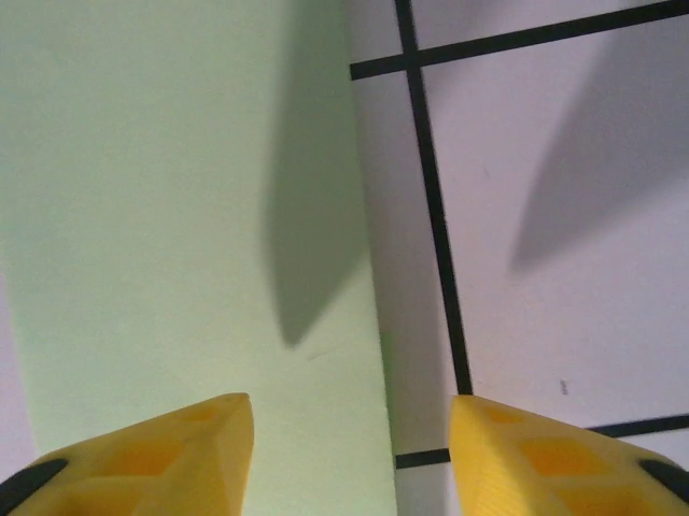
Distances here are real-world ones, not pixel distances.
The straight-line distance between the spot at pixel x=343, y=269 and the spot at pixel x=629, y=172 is 0.073 m.
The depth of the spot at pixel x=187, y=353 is 0.113 m.
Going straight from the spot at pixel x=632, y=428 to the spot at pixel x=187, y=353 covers 0.116 m.
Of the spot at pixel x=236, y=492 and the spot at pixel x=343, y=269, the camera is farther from the spot at pixel x=343, y=269.
